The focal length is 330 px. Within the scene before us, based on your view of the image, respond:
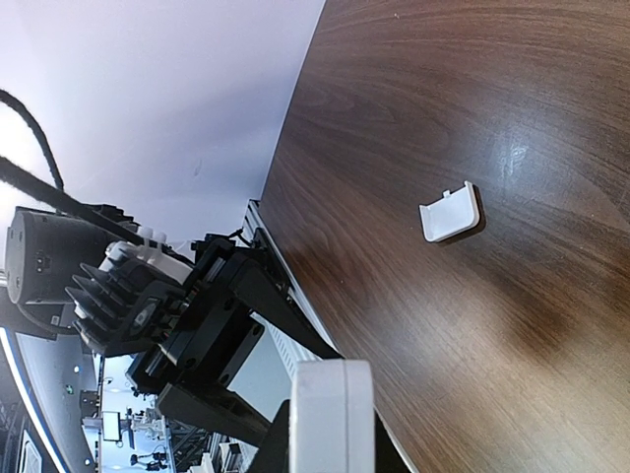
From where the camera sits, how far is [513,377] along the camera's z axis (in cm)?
19.8

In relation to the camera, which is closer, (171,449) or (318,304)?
(318,304)

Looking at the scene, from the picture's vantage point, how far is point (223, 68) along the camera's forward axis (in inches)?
23.93

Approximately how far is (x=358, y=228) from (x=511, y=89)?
230mm

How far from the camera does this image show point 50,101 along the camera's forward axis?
489mm

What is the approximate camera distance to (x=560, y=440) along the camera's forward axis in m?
0.15

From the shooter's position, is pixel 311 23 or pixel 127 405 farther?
pixel 127 405

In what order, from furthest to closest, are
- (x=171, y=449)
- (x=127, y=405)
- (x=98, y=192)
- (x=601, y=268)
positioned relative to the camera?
(x=127, y=405), (x=171, y=449), (x=98, y=192), (x=601, y=268)

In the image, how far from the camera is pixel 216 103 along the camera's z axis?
0.64 m

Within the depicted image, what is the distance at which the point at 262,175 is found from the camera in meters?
0.76

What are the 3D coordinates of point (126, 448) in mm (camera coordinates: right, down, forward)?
(-1987, 2202, 2544)

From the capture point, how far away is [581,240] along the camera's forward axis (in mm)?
169

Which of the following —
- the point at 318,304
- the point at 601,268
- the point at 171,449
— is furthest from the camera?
the point at 171,449

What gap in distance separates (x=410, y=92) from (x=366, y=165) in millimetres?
103

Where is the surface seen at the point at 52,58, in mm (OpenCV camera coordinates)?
(-532, -350, 451)

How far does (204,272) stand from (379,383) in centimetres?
23.9

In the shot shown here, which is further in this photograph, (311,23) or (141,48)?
(311,23)

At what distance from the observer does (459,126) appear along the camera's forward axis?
0.886 feet

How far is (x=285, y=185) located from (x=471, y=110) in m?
0.39

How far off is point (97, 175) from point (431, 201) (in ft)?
2.18

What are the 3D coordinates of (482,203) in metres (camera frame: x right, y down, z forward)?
(0.130, -0.025, 0.245)

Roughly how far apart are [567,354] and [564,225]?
85mm

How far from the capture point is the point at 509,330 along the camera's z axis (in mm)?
209
